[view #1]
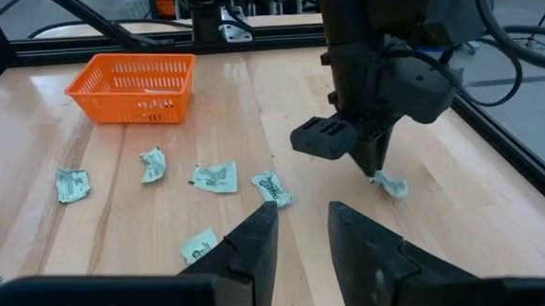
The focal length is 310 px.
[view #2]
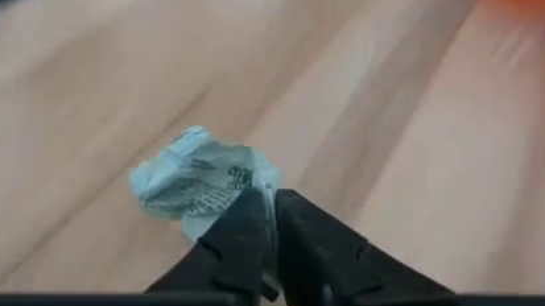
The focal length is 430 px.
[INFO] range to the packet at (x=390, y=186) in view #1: 35 cm
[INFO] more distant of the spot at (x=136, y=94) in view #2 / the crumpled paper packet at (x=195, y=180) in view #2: the spot at (x=136, y=94) in view #2
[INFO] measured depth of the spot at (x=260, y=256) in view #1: 7 cm
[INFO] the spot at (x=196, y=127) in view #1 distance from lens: 43 cm
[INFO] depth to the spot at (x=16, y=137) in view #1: 41 cm
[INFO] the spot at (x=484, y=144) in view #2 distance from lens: 16 cm
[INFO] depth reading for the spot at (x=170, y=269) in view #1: 28 cm
